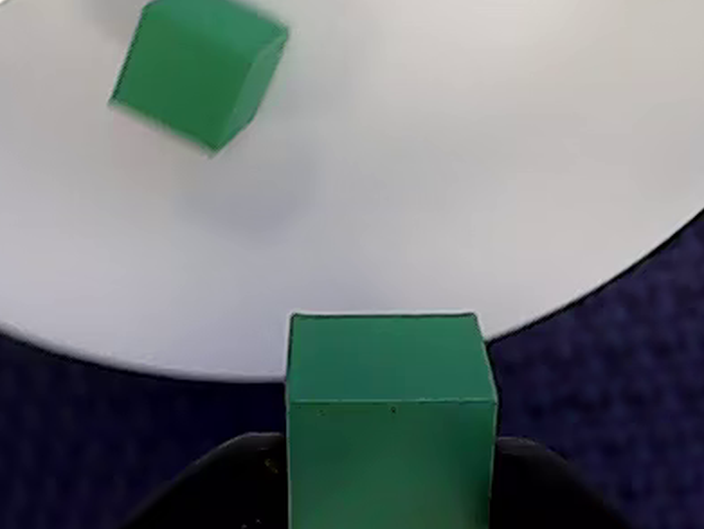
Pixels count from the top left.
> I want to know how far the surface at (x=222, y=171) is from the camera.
Roughly 20.8 cm from the viewpoint.
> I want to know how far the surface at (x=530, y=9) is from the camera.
Roughly 18.2 cm from the viewpoint.
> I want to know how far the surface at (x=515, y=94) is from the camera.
Roughly 19.0 cm from the viewpoint.
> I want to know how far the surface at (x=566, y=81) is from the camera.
Roughly 18.5 cm from the viewpoint.
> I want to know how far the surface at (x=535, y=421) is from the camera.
Roughly 21.2 cm from the viewpoint.
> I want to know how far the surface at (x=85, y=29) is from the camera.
Roughly 19.9 cm from the viewpoint.
